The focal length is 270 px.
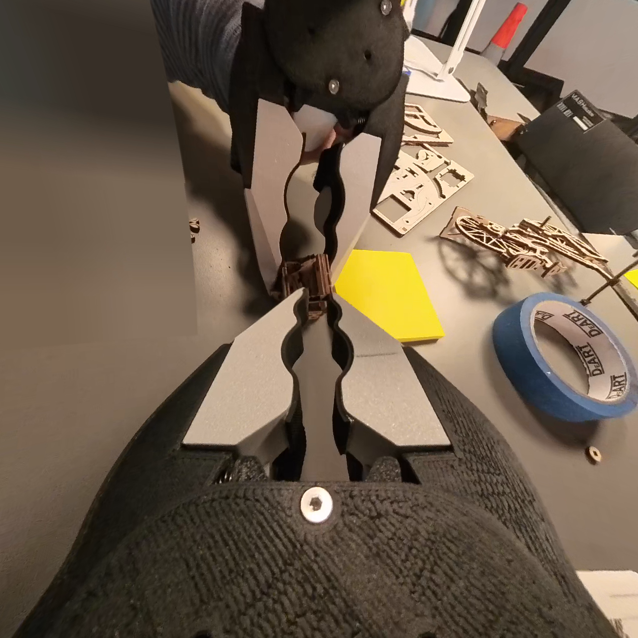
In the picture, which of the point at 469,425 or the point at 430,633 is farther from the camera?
the point at 469,425

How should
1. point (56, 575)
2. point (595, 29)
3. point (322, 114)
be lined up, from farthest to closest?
point (595, 29), point (322, 114), point (56, 575)

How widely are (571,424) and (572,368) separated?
0.052 m

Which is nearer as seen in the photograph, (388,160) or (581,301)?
(388,160)

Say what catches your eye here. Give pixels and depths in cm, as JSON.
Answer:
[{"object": "box", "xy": [304, 276], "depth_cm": 16.9}]

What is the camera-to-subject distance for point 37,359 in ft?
0.436

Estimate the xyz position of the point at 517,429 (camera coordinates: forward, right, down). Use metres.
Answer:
(0.181, 0.134, 0.075)

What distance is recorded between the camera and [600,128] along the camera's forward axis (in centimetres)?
39.5

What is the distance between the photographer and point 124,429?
0.129 metres

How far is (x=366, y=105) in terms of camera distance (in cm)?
14.1

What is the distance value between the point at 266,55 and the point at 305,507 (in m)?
0.176

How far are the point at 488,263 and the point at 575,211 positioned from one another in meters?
0.274

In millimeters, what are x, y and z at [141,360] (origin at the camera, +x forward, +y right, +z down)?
(144, -96, 22)

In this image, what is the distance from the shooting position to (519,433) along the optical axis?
18.0 centimetres

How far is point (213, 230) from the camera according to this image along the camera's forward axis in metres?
0.196

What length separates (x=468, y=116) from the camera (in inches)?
16.24

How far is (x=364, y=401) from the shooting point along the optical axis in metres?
0.075

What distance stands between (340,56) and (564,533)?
0.941ft
